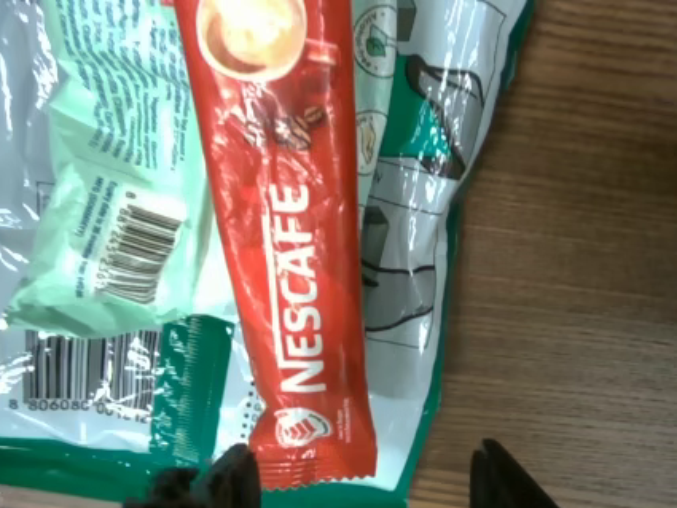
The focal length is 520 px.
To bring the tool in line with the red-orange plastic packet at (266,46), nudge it left.
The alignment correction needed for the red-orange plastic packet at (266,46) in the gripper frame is 17 millimeters left and 70 millimeters up.
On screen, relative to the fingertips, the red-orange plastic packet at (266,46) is higher.
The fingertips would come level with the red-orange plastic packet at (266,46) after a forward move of 30 millimeters.
